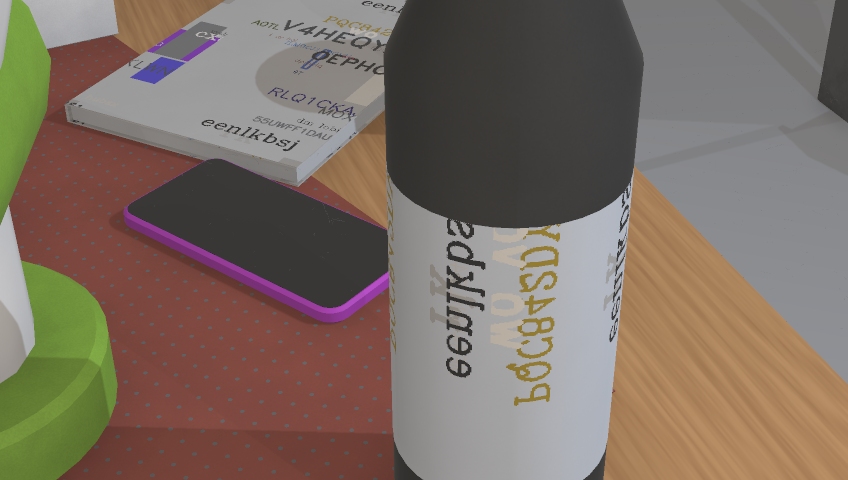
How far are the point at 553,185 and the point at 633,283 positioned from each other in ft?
0.816

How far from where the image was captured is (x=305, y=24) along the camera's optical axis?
2.664 feet

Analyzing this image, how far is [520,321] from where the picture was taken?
39.5cm

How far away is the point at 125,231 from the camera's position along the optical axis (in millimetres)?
646

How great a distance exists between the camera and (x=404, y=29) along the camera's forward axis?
37.4 cm

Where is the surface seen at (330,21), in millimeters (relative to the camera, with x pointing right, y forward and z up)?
(-58, 815, 135)

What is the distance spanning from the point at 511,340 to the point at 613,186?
0.056 metres

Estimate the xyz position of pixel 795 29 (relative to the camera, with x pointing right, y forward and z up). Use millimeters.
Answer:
(827, 2943, 469)

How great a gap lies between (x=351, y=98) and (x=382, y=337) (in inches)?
7.83

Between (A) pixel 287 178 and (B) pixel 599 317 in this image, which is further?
(A) pixel 287 178

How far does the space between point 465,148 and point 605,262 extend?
0.063 meters

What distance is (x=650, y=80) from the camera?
2745mm

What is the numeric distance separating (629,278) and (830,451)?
0.433ft

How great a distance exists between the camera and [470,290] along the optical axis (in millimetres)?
391

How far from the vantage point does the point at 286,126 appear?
27.83 inches

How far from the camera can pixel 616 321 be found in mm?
425

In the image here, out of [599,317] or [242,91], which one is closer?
[599,317]

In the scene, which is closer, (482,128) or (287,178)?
(482,128)

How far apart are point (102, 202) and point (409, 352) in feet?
0.971

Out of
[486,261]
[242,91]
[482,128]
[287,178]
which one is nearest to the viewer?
[482,128]

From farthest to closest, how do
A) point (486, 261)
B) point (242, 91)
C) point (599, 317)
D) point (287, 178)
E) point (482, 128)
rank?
1. point (242, 91)
2. point (287, 178)
3. point (599, 317)
4. point (486, 261)
5. point (482, 128)

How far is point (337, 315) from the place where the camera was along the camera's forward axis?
1.906ft

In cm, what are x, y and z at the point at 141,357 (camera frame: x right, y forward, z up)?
(-12.1, 56.6, -5.0)
